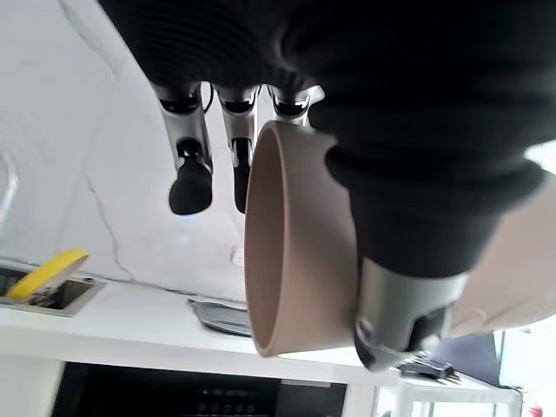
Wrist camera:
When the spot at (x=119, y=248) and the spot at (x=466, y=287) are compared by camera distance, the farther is the spot at (x=119, y=248).
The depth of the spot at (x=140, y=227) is 925 millimeters.
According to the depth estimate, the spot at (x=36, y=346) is 370 millimeters from the camera.
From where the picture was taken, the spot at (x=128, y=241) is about 909 millimeters away.
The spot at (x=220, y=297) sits 1021 millimeters from the camera.
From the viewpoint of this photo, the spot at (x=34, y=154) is 810 millimeters away.
